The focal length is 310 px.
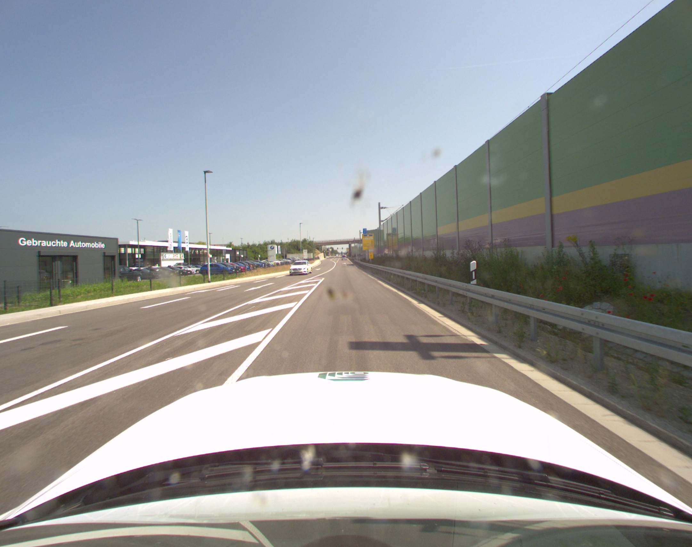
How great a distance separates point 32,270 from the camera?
18608 mm

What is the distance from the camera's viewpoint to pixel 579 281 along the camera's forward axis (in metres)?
7.32

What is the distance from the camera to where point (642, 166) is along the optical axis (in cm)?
656

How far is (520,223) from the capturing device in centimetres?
1109

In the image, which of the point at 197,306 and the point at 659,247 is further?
the point at 197,306

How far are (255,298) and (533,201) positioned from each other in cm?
1057

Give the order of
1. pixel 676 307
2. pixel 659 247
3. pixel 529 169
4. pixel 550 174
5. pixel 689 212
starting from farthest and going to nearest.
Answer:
pixel 529 169 > pixel 550 174 > pixel 659 247 > pixel 689 212 > pixel 676 307

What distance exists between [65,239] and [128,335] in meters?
20.8

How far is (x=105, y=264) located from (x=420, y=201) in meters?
26.5

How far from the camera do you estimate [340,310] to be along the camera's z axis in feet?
29.1

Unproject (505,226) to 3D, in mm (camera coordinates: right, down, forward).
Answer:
(6167, -1803, 12148)

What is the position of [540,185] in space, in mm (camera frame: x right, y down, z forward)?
(6158, -2764, 9880)

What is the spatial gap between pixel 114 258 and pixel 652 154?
105 feet

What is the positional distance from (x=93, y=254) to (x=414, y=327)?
1047 inches

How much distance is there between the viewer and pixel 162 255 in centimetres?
7040

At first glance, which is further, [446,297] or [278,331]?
[446,297]

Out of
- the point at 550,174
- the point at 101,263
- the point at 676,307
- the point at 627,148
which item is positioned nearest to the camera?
the point at 676,307

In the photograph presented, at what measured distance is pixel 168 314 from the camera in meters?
9.30

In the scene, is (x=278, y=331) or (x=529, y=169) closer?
(x=278, y=331)

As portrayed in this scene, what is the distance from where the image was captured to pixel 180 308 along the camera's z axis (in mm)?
10434

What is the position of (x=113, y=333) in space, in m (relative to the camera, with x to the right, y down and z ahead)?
(-5.24, 1.31, 6.96)

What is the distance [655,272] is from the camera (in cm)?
650

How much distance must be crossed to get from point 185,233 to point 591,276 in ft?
204
